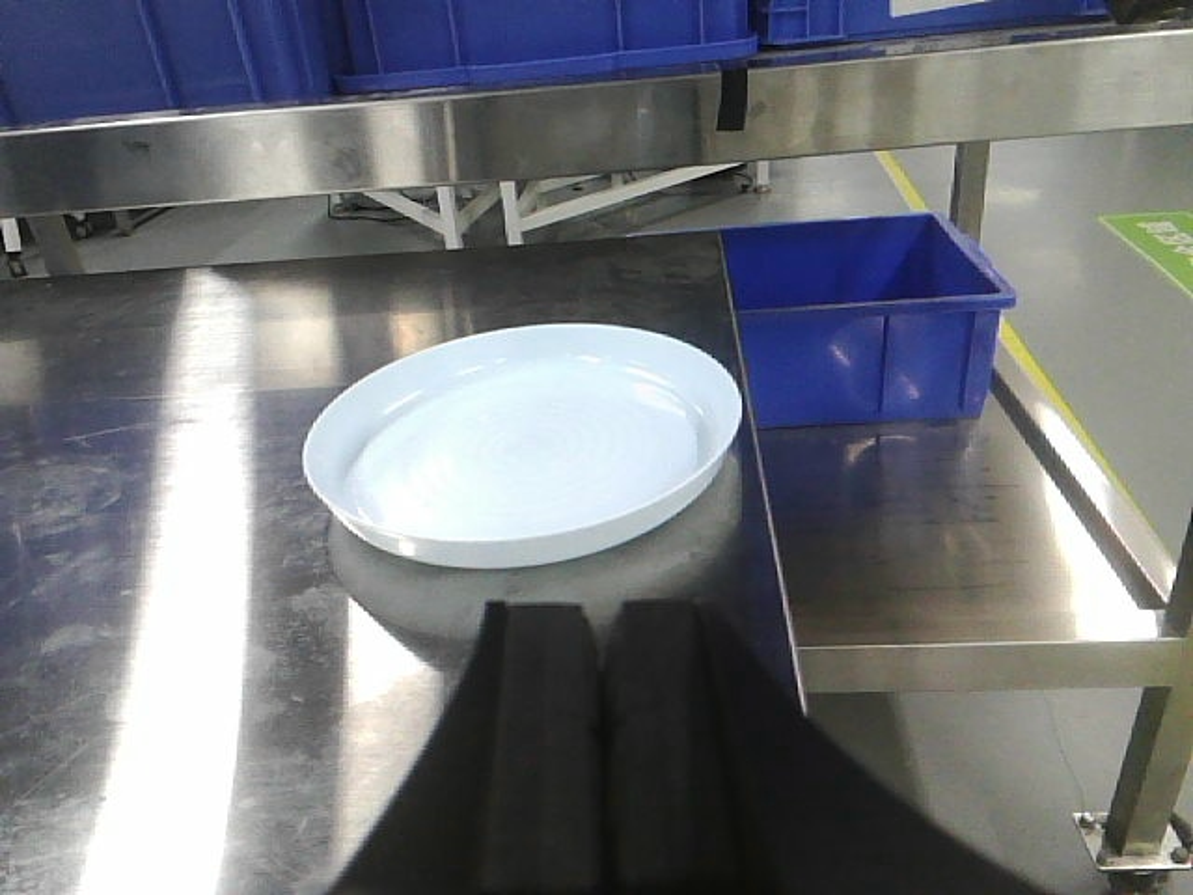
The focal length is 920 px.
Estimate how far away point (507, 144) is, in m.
0.610
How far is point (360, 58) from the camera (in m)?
0.762
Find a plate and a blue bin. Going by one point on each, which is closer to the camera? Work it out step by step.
Plate: pixel (528, 446), depth ≈ 40.0 cm
Blue bin: pixel (867, 316), depth ≈ 110.5 cm
Depths: 40.0 < 110.5
Answer: plate
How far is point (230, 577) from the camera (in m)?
0.342
